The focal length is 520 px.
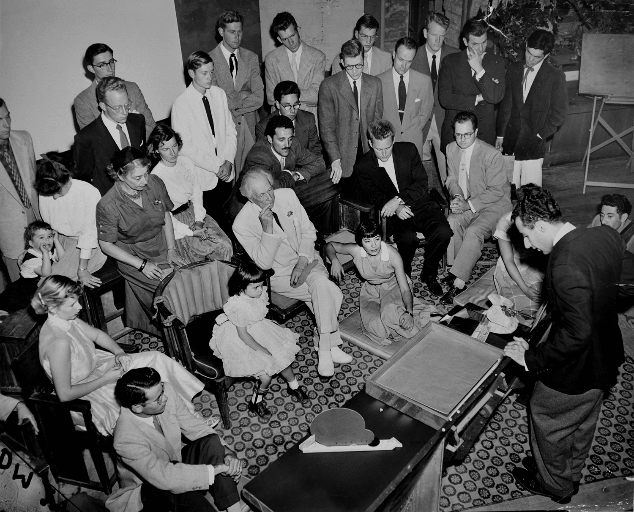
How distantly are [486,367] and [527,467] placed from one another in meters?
0.75

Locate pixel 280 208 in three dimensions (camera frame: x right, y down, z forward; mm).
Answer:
(-291, -380, 4145)

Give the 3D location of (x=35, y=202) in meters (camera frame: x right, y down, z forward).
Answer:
(-2.35, -0.45, 4.35)

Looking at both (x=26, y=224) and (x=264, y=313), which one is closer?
(x=264, y=313)

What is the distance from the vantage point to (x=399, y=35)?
801 centimetres

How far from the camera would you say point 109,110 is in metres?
4.19

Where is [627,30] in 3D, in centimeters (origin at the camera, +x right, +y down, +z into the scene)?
(315, -229, 529)

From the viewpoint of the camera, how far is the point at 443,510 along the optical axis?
2.88 meters

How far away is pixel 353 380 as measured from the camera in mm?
3814

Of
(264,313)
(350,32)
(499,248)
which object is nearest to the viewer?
(264,313)

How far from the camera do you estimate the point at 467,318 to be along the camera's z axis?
11.2 ft

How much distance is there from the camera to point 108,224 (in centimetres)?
373

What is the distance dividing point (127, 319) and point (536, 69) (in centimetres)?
473

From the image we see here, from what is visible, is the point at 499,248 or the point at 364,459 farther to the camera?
the point at 499,248

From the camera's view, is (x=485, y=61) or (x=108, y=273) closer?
(x=108, y=273)

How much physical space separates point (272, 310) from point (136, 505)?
5.40ft

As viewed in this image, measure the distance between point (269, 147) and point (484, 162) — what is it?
6.51ft

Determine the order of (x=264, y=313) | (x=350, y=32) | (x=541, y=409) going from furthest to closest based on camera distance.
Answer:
(x=350, y=32), (x=264, y=313), (x=541, y=409)

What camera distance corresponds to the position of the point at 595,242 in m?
2.49

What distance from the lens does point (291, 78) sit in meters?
5.45

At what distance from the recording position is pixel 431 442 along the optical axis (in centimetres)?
244

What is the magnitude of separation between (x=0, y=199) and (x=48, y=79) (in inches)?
54.7

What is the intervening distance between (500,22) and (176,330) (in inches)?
197
